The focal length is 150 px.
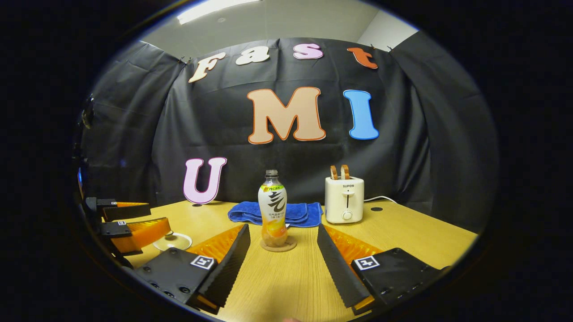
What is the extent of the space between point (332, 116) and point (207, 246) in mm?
653

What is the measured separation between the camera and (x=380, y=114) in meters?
0.543

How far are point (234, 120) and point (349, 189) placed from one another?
2.028 ft

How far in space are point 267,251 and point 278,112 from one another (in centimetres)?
60.1

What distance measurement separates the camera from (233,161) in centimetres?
67.0

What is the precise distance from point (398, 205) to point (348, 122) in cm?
49.0

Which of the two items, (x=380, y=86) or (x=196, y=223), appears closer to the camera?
(x=196, y=223)

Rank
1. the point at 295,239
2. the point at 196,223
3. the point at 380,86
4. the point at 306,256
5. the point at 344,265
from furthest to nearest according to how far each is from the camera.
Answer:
the point at 380,86 > the point at 196,223 > the point at 295,239 > the point at 306,256 > the point at 344,265

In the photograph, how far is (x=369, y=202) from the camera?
1.891 feet

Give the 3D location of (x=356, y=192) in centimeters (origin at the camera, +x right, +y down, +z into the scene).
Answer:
(20.1, 9.4, 37.6)

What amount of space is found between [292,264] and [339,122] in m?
0.613

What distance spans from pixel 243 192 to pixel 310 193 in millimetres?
332

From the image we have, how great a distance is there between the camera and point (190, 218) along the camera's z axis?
1.328ft

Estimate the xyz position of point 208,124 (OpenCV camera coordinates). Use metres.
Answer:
(-0.432, -0.249, 0.669)

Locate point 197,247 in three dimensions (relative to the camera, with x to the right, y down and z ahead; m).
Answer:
(-0.073, 0.077, 0.080)

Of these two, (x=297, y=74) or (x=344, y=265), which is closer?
(x=344, y=265)

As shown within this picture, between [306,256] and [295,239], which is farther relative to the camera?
[295,239]

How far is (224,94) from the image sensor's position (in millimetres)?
646

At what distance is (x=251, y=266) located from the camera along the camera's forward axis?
208mm

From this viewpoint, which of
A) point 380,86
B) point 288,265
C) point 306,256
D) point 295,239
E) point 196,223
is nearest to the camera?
point 288,265

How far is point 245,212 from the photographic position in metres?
0.449

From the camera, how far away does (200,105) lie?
663 millimetres

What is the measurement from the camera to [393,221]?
342 mm
